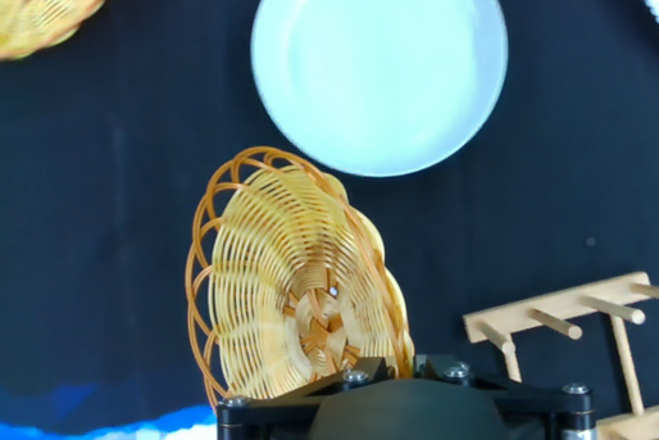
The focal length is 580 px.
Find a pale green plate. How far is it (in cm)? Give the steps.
Location: (378, 68)
Edge pixels: (254, 77), (504, 77)
Span in the image = 504 - 254 = 250 px
Physical span: about 19.7 cm
Depth = focal length * physical span / span in the image = 580 * 19.7 / 250 = 45.7 cm
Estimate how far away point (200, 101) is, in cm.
47.4
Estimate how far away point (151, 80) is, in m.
0.47
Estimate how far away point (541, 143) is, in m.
0.49
